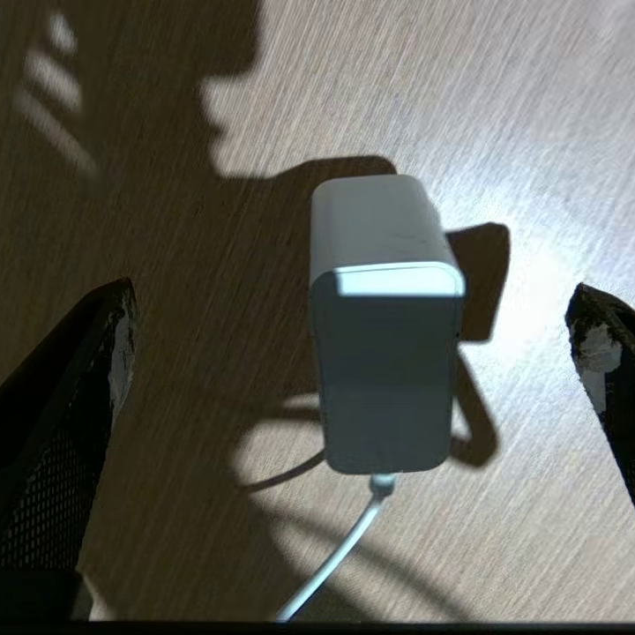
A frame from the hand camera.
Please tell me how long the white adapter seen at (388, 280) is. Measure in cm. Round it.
7
